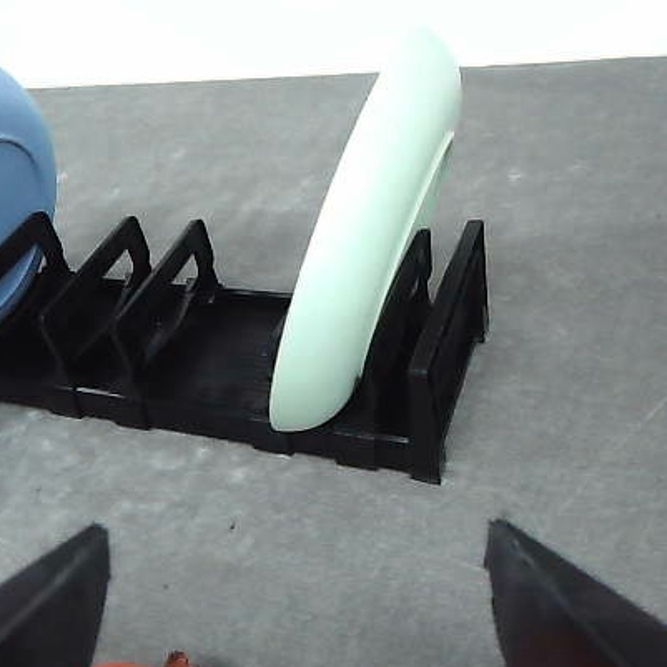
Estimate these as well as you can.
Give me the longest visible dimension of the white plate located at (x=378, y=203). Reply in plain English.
Judging from the image, the white plate located at (x=378, y=203) is about 173 mm long.

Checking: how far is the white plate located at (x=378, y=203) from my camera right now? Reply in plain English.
Relative to the camera, the white plate located at (x=378, y=203) sits at a depth of 277 mm.

